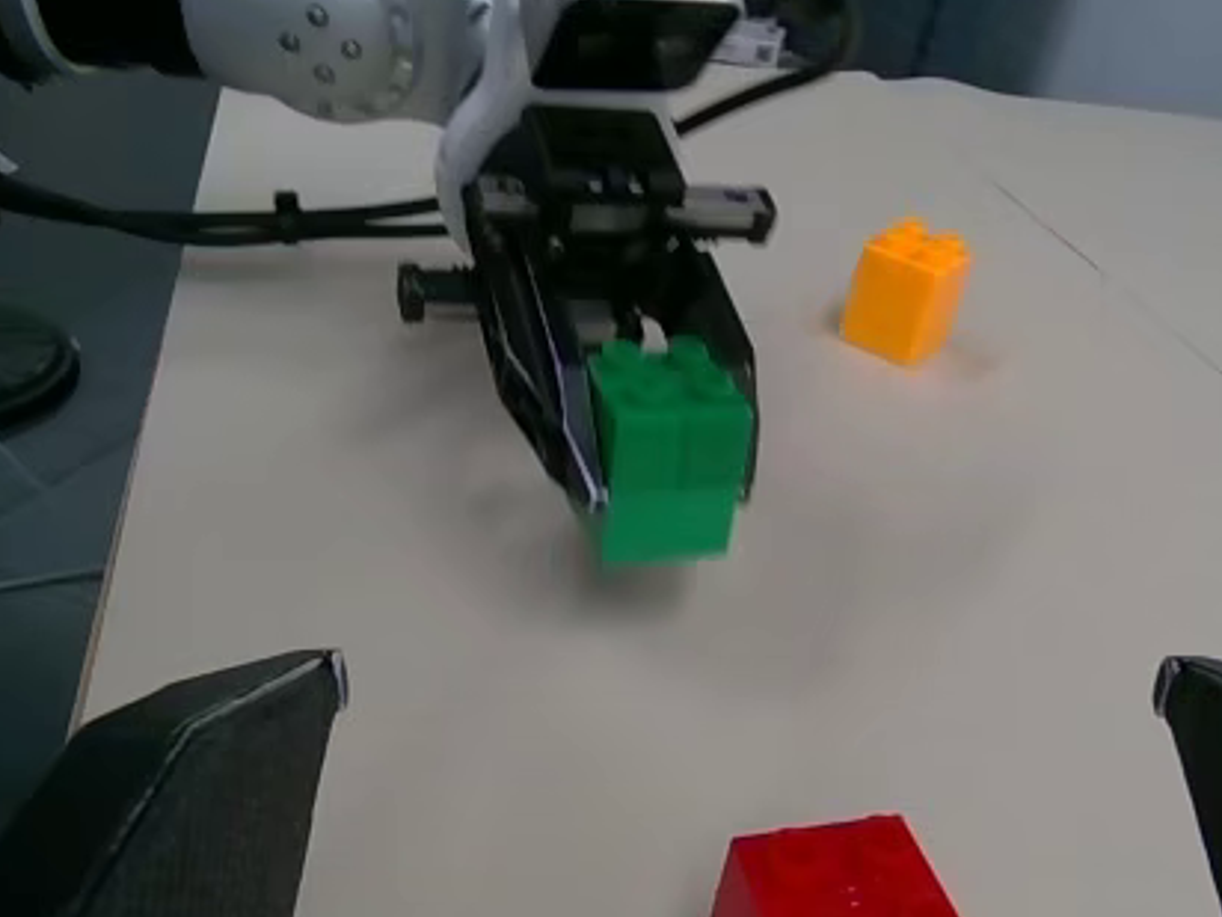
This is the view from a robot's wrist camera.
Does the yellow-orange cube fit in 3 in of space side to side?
yes
